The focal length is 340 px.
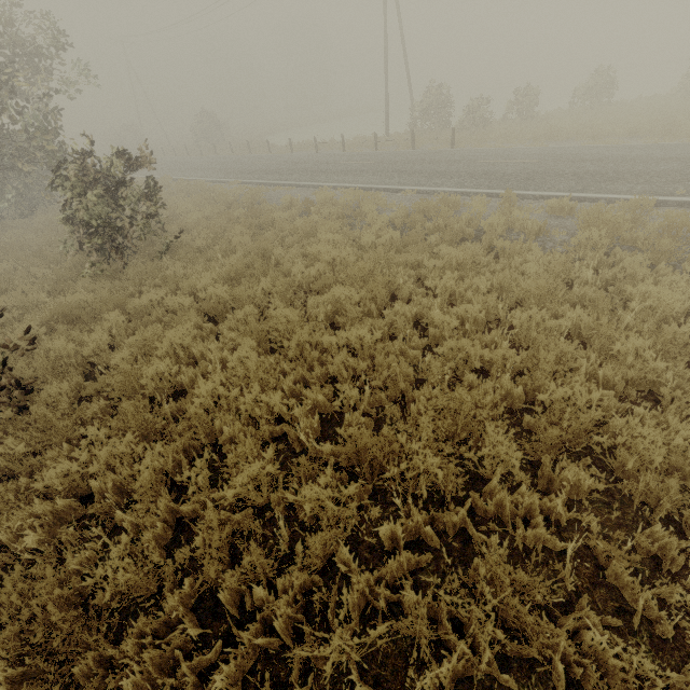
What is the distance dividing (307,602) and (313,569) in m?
0.31

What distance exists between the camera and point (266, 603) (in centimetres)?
287

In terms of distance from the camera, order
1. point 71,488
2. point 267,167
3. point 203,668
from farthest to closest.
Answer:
point 267,167 > point 71,488 > point 203,668

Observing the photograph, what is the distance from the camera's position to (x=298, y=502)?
3.16 m

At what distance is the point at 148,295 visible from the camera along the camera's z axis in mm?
7203

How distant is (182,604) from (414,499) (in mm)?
2265

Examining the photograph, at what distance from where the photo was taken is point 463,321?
5.64 metres

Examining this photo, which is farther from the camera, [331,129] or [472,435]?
[331,129]

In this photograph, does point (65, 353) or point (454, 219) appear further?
point (454, 219)

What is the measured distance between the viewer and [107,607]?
3080mm

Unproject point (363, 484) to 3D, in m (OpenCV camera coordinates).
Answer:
(0.19, 1.41, 3.48)

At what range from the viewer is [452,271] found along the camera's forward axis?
7090 millimetres

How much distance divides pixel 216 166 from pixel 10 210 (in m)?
11.5

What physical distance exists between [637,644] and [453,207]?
9905mm

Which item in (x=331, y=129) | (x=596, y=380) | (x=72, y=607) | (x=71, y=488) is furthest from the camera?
(x=331, y=129)

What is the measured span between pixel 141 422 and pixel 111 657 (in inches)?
94.1

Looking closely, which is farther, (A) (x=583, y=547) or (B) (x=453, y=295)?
(B) (x=453, y=295)

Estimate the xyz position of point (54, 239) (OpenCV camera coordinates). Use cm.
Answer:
(-1056, -382, 1254)

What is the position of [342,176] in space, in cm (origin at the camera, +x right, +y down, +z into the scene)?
(-12, -755, 1543)

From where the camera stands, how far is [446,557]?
3.06m

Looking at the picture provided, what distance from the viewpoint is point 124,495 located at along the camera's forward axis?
3.98 metres
